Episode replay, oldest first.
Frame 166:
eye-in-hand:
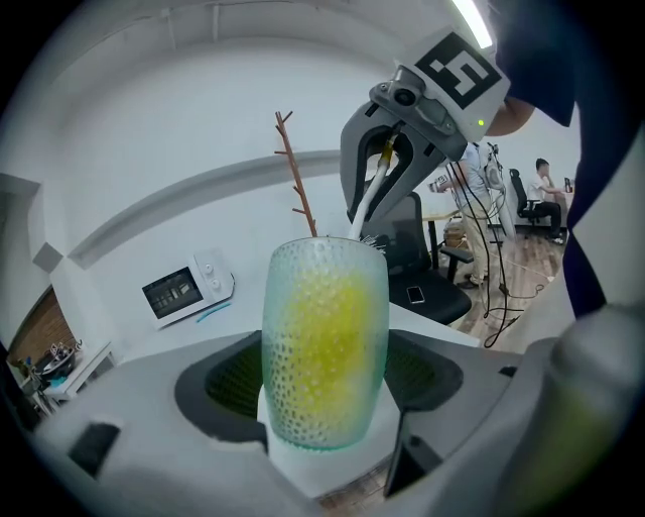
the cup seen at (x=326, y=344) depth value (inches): 2.4
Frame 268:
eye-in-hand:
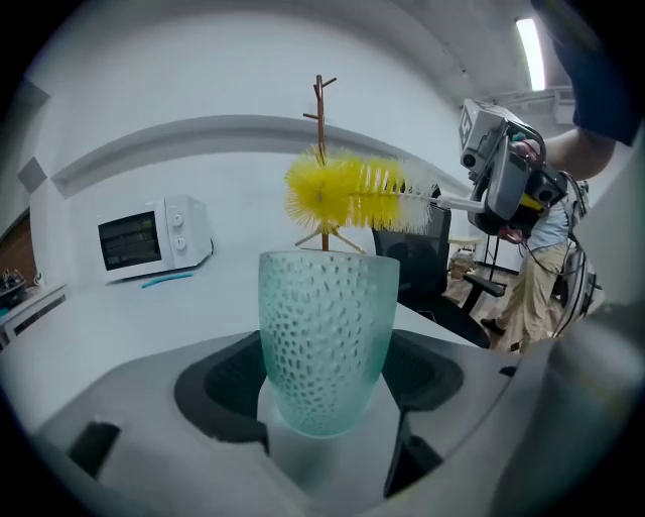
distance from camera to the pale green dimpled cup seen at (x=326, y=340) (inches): 2.2
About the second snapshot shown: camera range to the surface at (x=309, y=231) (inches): 38.6
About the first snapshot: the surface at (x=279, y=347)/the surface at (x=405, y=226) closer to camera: surface at (x=279, y=347)
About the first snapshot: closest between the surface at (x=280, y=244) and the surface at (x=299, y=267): surface at (x=299, y=267)
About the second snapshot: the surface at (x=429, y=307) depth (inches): 26.3
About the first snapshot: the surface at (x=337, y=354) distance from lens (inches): 2.4
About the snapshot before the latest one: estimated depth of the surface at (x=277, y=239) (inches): 42.4
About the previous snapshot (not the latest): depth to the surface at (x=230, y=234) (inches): 37.0
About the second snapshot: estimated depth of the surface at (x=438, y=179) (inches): 58.9
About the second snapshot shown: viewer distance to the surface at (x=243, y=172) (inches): 29.4
